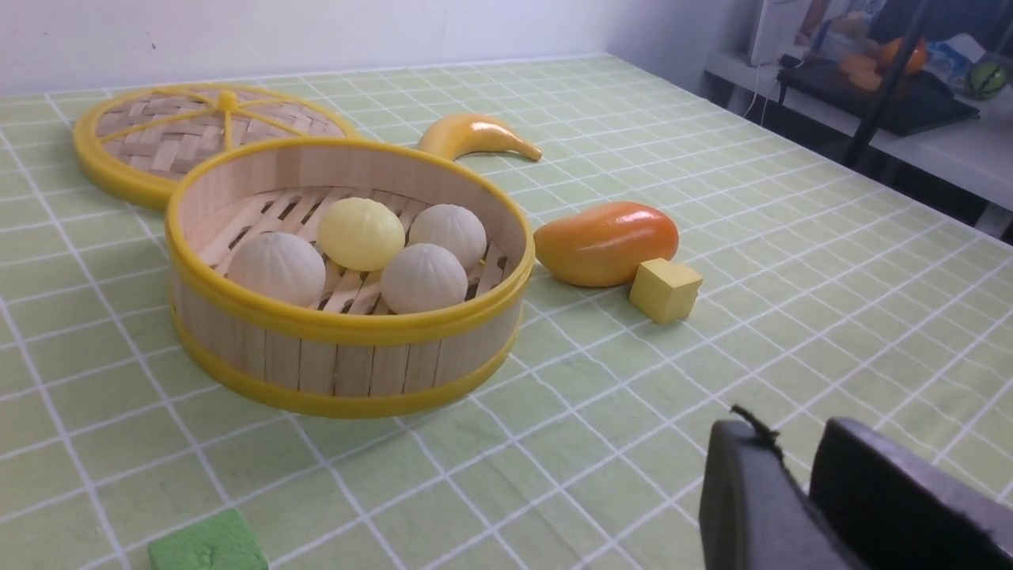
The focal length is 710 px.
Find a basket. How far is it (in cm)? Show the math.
Pixel: (343, 359)
Endpoints: (171, 277), (528, 277)
Apparent size = 528 - 171 = 357 px
Physical size ≈ 19.8 cm
Depth = focal length * physical size / apparent size = 710 * 19.8 / 357 = 39.4 cm
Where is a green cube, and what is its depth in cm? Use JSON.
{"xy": [216, 543], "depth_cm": 28.1}
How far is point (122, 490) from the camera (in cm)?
32.8
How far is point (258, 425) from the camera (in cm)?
37.4
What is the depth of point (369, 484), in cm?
35.7
